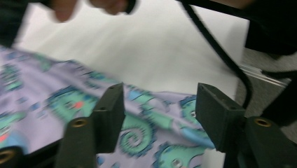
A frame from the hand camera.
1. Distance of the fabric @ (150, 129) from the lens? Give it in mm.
About 185 millimetres.
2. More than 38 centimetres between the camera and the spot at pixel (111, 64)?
No
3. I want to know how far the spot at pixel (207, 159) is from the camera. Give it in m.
I'd say 0.18 metres.
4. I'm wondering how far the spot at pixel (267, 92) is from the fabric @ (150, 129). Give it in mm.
Best guess: 1099 millimetres.
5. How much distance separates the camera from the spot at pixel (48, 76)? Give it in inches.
Around 9 inches.
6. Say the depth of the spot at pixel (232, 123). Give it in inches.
It's about 3 inches away.
